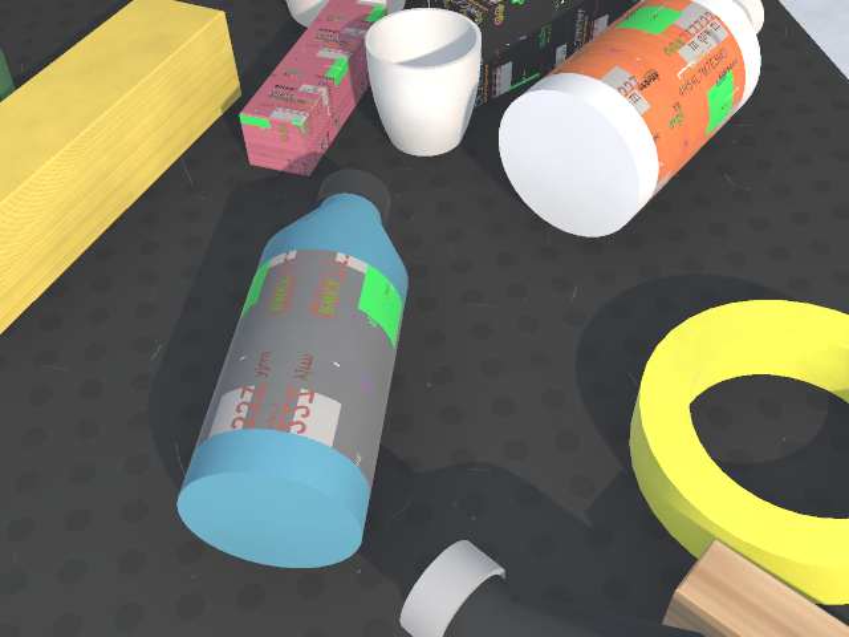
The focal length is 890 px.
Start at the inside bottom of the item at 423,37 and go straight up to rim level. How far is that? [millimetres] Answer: 51
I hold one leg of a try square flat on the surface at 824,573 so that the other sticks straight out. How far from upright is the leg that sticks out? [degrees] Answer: 89
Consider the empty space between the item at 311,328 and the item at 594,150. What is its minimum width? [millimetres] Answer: 58
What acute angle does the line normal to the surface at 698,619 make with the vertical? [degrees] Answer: 90
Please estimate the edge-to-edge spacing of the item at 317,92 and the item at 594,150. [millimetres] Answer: 90
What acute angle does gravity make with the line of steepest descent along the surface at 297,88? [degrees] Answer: 90
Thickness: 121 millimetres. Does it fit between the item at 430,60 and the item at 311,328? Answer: No
